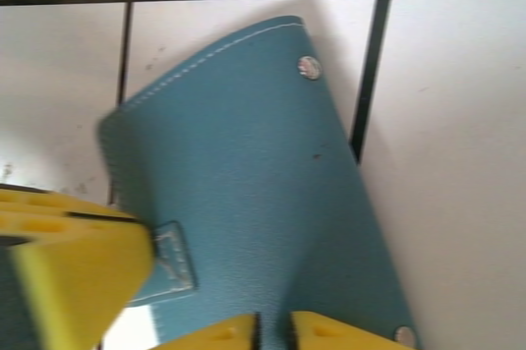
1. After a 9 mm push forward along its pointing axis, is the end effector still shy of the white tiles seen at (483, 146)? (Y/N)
Y
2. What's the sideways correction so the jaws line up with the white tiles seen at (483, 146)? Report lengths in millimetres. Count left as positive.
-51
